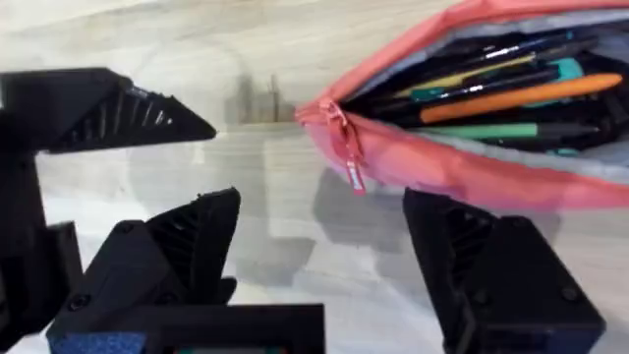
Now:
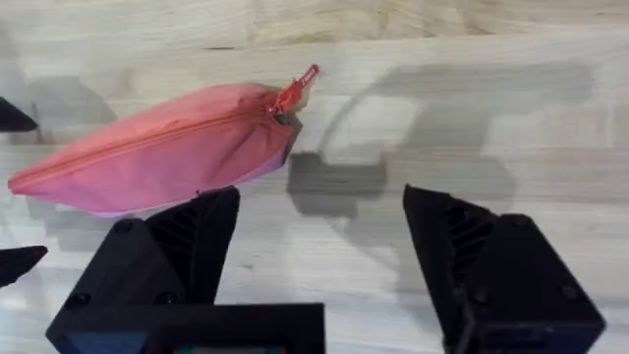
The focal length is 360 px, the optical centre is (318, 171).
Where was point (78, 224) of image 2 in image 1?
[309, 215]
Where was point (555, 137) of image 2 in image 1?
out of view
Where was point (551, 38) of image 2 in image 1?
out of view
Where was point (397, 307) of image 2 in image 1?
out of view
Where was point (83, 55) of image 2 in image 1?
[337, 15]
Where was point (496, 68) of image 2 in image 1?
out of view
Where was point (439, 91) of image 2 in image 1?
out of view
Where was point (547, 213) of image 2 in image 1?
out of view
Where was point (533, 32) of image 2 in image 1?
out of view
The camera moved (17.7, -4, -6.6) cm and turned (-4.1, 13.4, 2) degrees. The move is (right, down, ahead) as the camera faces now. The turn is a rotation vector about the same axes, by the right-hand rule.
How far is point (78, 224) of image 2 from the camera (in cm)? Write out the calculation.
In image 1: (309, 215)
Lens distortion: small
With the camera's turn undone = (309, 215) rotated by (4.1, -13.4, -2) degrees = (224, 192)
Disparity in x = 224 − 78 = 146 px
Pixels from centre = 224 − 318 = -94 px
Depth = (focal length × move right − pixels from centre × move ahead) ÷ disparity = (360 × 17.7 − (-94) × (-6.6)) ÷ 146 = (6372 − 620.4) ÷ 146 = 5751.6 ÷ 146 = 39.4 cm
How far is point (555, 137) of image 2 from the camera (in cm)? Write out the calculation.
In image 1: out of view, so can't triangulate
Depth ≈ 29.3 cm
